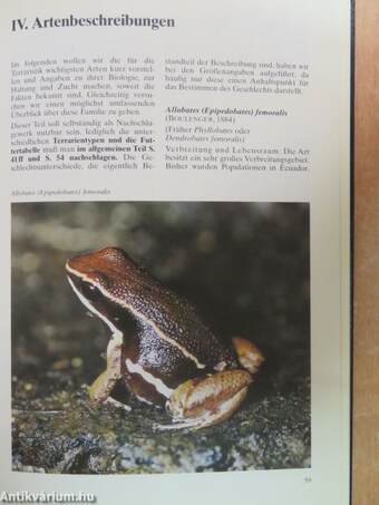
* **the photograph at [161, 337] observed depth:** 27.8 centimetres
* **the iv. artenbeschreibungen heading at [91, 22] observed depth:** 27.4 centimetres
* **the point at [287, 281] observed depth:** 28.0 centimetres
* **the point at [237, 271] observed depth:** 27.8 centimetres
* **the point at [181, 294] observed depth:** 27.7 centimetres
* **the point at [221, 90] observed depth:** 27.7 centimetres
